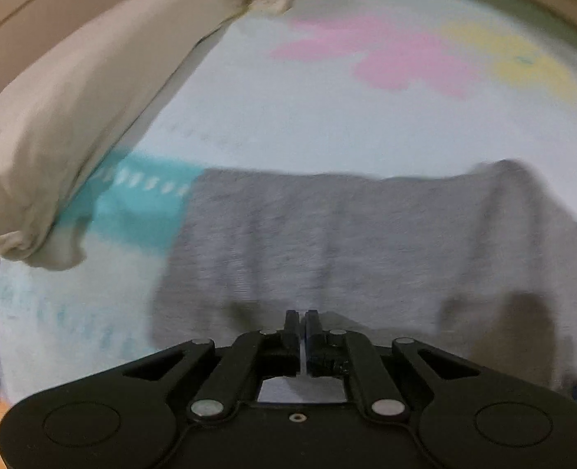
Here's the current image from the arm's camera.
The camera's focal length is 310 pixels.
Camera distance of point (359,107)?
26.5cm
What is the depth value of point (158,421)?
5.1cm
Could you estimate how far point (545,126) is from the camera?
26.2cm
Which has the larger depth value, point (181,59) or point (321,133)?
Point (181,59)
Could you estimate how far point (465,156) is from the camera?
23.5cm
